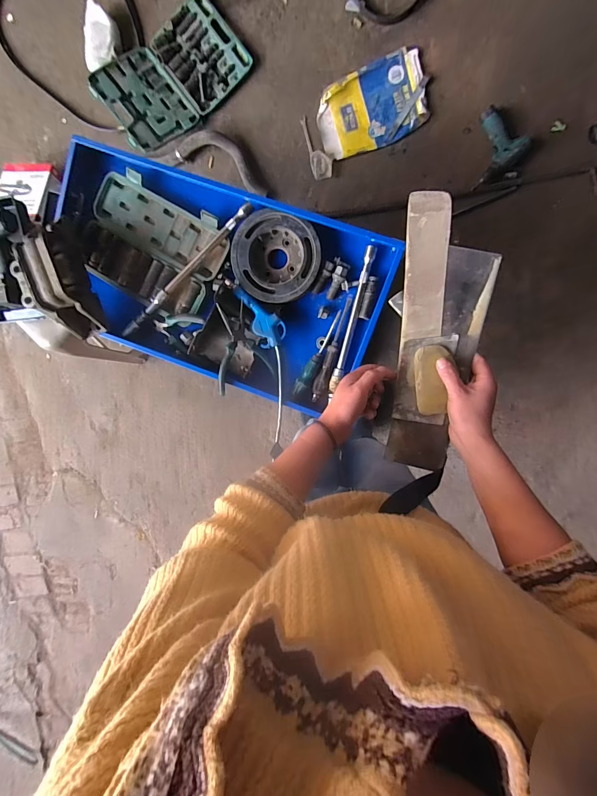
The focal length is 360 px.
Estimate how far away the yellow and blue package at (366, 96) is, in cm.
120.4
